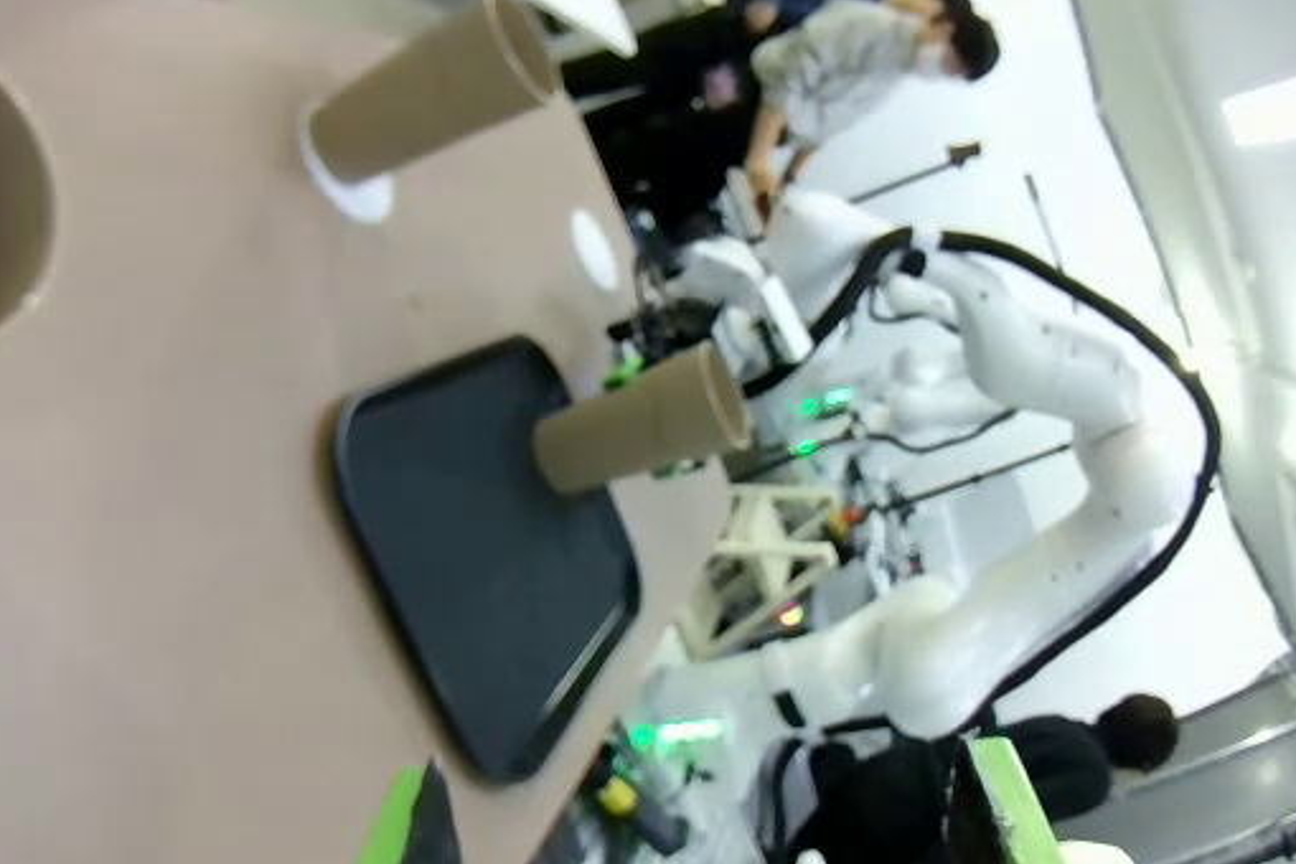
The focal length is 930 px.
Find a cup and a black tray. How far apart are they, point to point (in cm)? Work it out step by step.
Cup: at (679, 412), depth ≈ 69.9 cm
Black tray: at (509, 585), depth ≈ 64.5 cm
Gap across the image ≈ 17.3 cm
Depth gap = 69.9 - 64.5 = 5.4 cm
Straight-line distance = sqrt(gap across the image^2 + depth gap^2) = sqrt(17.3^2 + 5.4^2) = 18.1 cm
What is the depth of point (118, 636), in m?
0.34
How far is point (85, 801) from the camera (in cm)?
30.0
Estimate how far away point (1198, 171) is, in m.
2.96
